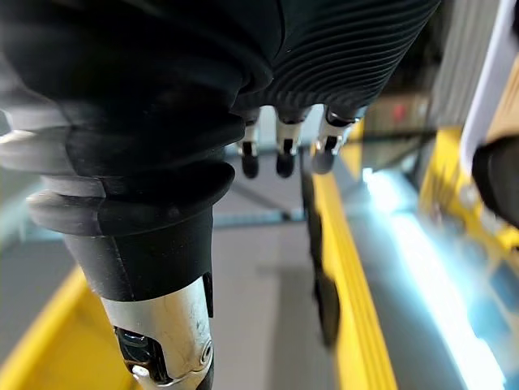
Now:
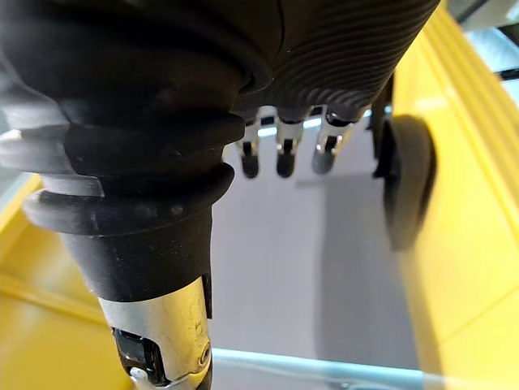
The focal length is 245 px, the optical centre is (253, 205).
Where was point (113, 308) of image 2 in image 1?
on the gripper
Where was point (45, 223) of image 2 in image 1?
on the gripper
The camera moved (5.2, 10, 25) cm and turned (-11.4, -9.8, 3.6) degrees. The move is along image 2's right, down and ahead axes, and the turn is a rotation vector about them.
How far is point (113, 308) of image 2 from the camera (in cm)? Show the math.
In image 1: it moves with the camera, so can't triangulate
Depth ≈ 8.0 cm
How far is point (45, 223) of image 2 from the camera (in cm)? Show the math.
In image 1: it moves with the camera, so can't triangulate
Depth ≈ 5.9 cm
